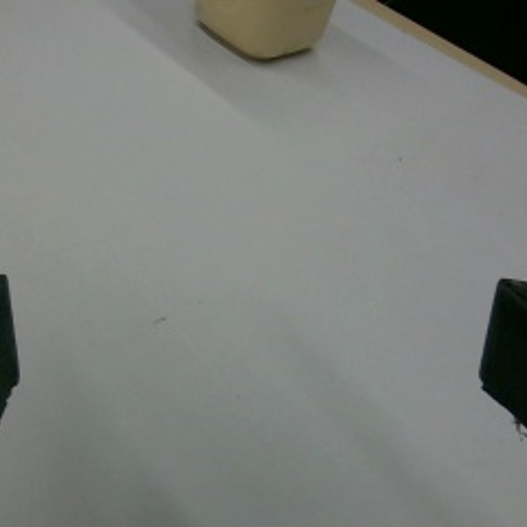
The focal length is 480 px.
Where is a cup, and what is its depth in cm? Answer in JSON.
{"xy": [266, 25], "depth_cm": 31.5}
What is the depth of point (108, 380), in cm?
16.8
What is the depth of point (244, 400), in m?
0.173
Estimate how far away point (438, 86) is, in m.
0.372
